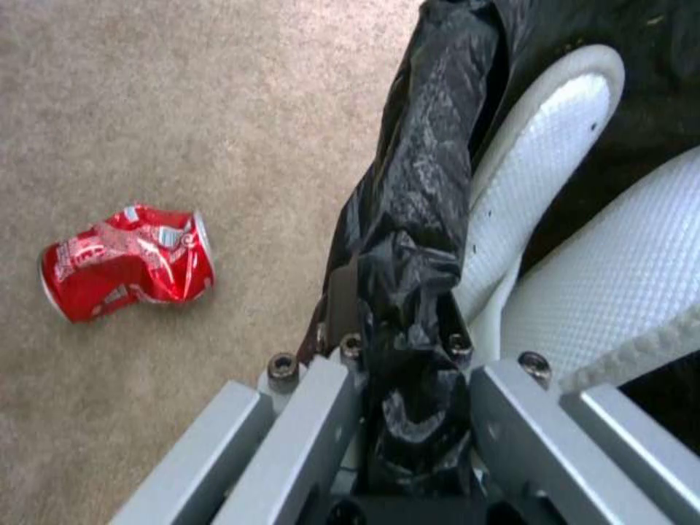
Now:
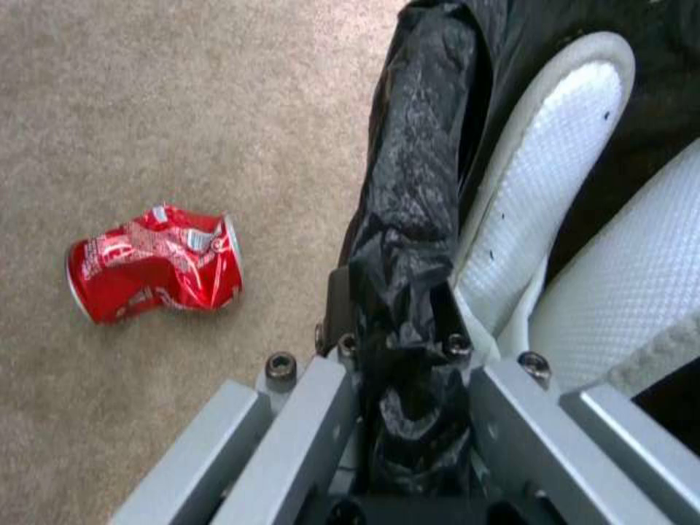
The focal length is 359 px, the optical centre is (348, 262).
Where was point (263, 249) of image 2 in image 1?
[235, 241]
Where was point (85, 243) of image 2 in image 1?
[57, 246]
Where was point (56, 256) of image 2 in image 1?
[30, 260]
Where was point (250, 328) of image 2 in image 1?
[224, 317]
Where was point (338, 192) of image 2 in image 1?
[307, 182]
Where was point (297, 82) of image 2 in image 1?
[264, 76]
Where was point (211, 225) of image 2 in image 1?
[181, 222]
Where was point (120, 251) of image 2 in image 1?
[92, 252]
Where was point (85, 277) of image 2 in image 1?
[59, 279]
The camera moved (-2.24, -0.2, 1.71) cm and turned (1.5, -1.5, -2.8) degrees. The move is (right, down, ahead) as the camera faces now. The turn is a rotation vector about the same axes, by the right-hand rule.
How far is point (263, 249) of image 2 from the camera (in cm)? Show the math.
Same point in image 1: (235, 241)
Lens distortion: small
With the camera's turn undone = (235, 241) rotated by (-1.5, 1.5, 2.8) degrees = (246, 245)
Shift in x = 246 - 263 = -17 px
Pixels from centre = 246 - 348 = -102 px
Depth = (focal length * move right - pixels from centre * move ahead) / shift = (359 * (-2.24) - (-102) * 1.71) / (-17) = (-804.16 - (-174.42)) / (-17) = -629.74 / (-17) = 37.0 cm
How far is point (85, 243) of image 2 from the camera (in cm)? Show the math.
Same point in image 1: (57, 246)
Lens distortion: small
With the camera's turn undone = (57, 246) rotated by (-1.5, 1.5, 2.8) degrees = (73, 242)
Shift in x = 73 - 85 = -12 px
Pixels from centre = 73 - 348 = -275 px
Depth = (focal length * move right - pixels from centre * move ahead) / shift = (359 * (-2.24) - (-275) * 1.71) / (-12) = (-804.16 - (-470.25)) / (-12) = -333.91 / (-12) = 27.8 cm
